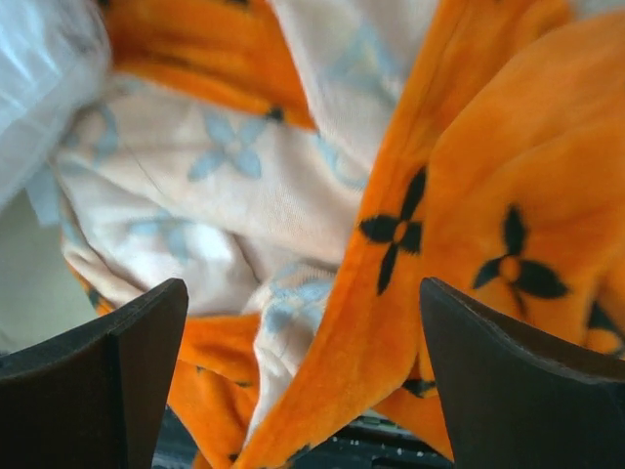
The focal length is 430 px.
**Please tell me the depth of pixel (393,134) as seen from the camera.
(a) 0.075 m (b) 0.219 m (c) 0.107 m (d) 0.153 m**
b

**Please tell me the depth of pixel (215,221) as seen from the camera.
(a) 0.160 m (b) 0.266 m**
b

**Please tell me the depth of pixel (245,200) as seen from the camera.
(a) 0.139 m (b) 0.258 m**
b

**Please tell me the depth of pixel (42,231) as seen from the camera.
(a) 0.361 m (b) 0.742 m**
a

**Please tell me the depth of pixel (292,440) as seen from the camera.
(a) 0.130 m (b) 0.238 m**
b

